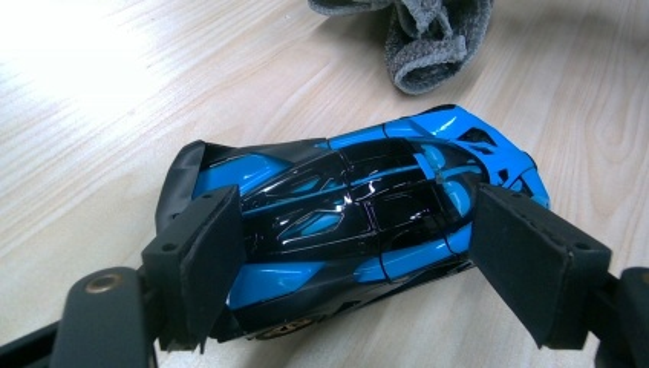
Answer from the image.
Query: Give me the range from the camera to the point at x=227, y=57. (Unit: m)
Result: 0.197 m.
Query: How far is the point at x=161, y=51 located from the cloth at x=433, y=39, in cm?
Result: 15.6 cm.
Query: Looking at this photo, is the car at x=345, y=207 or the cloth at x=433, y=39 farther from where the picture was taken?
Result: The cloth.
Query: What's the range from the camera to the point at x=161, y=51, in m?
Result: 0.196 m.
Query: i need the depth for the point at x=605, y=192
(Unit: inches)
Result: 6.3 in.
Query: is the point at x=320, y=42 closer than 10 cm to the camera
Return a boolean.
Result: False
